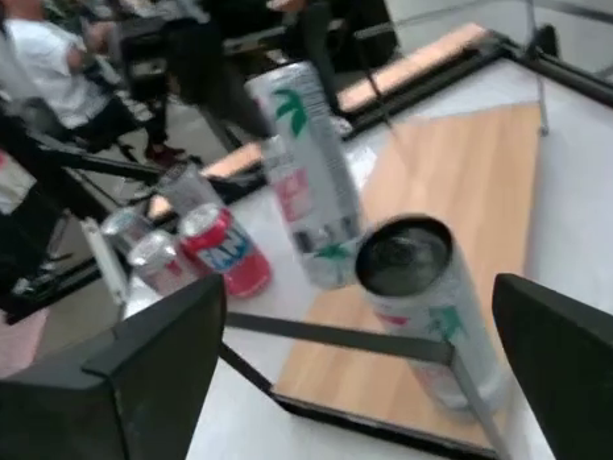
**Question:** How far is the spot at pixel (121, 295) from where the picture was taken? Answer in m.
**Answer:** Approximately 0.697 metres.

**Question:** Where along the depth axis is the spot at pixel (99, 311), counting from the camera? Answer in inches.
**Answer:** 89.6 inches.

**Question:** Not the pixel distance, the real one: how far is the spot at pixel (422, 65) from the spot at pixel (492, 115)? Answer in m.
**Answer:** I get 0.326 metres.

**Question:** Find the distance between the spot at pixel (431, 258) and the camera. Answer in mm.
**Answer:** I'd say 209 millimetres.

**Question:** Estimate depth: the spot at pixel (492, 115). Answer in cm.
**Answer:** About 51.8 centimetres.

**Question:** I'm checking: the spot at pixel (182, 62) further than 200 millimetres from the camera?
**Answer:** Yes

